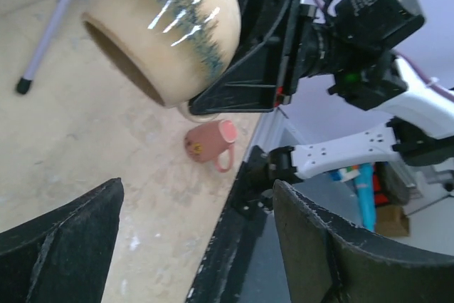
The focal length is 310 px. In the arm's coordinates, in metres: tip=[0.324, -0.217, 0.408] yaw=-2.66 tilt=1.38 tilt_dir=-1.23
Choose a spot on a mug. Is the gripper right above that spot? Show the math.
Mug: pixel (168, 25)
Going straight down, the gripper lands at: (30, 256)
Gap right in the image ≈ -0.023 m (measured in the arm's xy plane; from this camera angle, the point appears right of the landing spot)
Gap up in the image ≈ 0.093 m
Image right, in the arm's axes = (cos(yaw), sin(yaw)) = (cos(-2.66), sin(-2.66)) = (-0.886, -0.463)
Image up, in the arm's axes = (-sin(yaw), cos(yaw)) = (0.463, -0.886)
Move = gap right × image right + gap up × image up = -0.023 × (-0.886, -0.463) + 0.093 × (0.463, -0.886) = (0.063, -0.072) m
Target = tip + move = (0.324, -0.217) + (0.063, -0.072) = (0.387, -0.289) m
Distance to move = √(0.063² + (-0.072)²) = 0.096 m
Lined up (within 0.02 m)? 0.096 ≥ 0.02, so no
